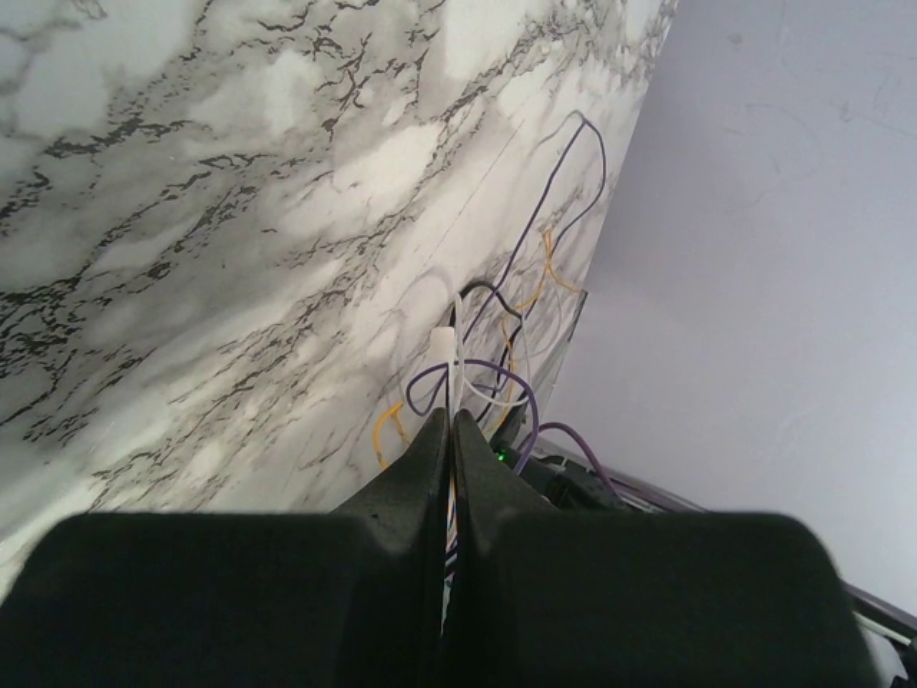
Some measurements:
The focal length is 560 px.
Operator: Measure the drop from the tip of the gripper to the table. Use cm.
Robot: ~4.5 cm
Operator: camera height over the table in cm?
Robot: ~8.7 cm
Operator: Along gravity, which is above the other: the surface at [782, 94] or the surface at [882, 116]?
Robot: the surface at [882, 116]
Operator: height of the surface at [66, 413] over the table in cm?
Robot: ~0.0 cm
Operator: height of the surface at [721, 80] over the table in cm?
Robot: ~5.6 cm
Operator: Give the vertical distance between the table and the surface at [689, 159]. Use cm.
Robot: ~5.5 cm
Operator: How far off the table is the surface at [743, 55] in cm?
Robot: ~6.6 cm
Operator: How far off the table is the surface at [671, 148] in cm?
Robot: ~3.3 cm
